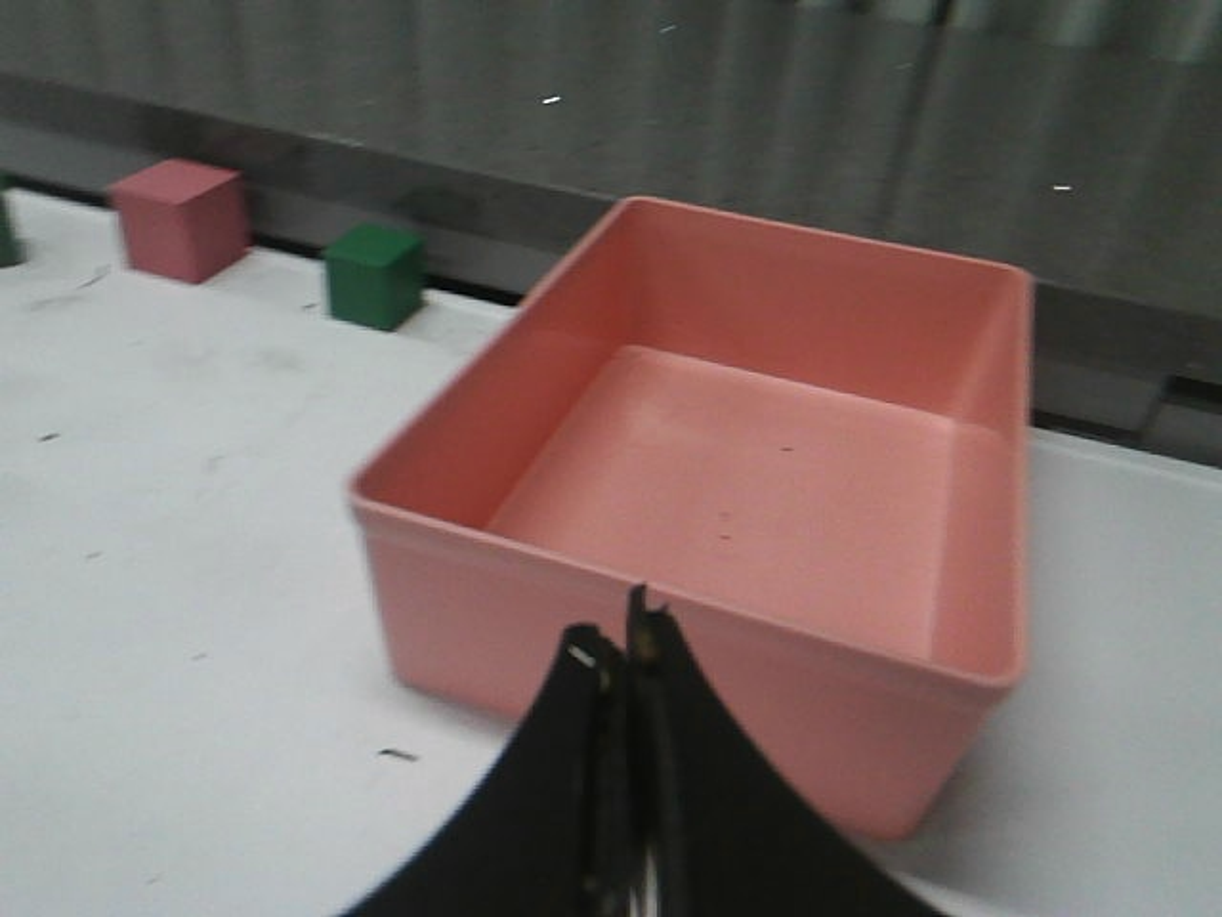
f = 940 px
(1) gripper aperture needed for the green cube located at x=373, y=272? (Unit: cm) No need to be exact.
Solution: 6 cm
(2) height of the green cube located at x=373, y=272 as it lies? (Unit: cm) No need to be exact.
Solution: 5 cm
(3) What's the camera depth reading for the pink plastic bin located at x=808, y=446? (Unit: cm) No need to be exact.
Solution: 54 cm
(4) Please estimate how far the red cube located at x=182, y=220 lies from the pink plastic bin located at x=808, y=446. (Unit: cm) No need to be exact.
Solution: 43 cm
